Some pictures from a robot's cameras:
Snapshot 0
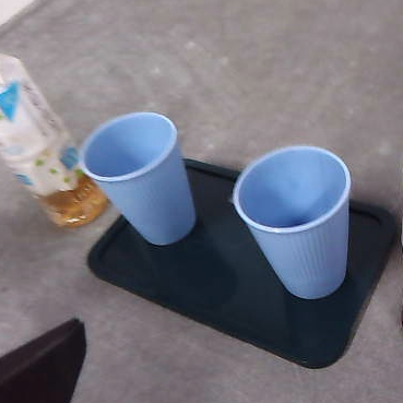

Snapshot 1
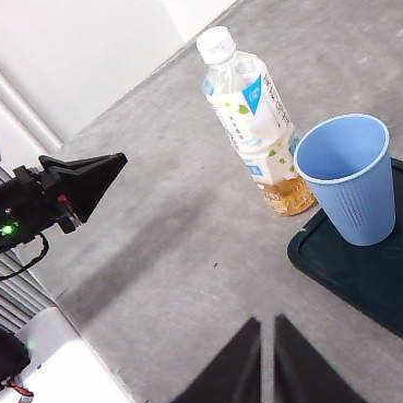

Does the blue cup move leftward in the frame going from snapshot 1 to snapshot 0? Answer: yes
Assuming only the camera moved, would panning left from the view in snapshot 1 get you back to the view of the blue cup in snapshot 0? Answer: no
